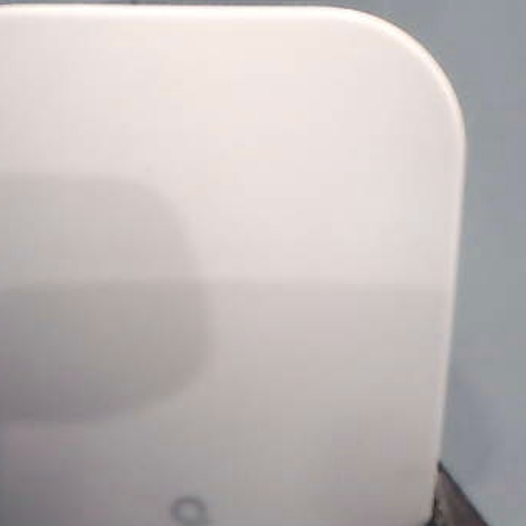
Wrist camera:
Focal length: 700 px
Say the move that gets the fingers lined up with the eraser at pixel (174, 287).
Left 0.1 inches, up 1.2 inches.
